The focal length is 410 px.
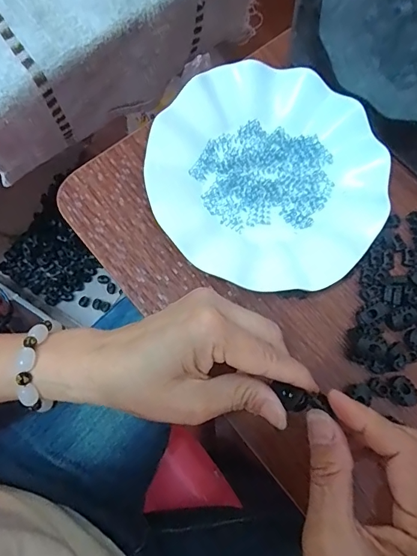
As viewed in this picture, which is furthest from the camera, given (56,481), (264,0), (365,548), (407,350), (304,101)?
(264,0)

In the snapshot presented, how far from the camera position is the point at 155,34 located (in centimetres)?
42.8

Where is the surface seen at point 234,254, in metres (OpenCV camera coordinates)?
(0.019, -0.017, 0.305)

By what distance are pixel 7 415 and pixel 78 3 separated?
1.311 ft

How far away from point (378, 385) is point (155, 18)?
39.9cm

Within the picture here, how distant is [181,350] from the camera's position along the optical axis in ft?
0.71

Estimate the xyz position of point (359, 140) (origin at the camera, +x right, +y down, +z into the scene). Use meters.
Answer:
(0.121, -0.111, 0.329)

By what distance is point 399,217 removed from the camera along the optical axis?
0.33m

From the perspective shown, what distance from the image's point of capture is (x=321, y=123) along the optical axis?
33.4cm

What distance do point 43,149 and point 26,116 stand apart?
79 mm

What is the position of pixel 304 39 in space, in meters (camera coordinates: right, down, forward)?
(0.079, -0.195, 0.333)

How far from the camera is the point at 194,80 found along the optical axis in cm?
32.2

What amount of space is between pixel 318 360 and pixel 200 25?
1.332 feet

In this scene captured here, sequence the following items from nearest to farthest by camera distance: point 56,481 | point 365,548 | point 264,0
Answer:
point 365,548 < point 56,481 < point 264,0

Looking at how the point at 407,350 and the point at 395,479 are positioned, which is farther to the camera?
the point at 407,350

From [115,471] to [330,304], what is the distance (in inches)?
10.45

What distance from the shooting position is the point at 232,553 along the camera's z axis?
1.313 feet

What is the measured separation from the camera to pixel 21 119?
400 mm

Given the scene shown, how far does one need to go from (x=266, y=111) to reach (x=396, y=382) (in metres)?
0.23

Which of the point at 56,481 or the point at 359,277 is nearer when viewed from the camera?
the point at 359,277

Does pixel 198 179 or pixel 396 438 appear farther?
pixel 198 179

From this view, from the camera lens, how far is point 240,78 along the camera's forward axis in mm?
331

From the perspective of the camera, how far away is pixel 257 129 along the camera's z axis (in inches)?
13.23
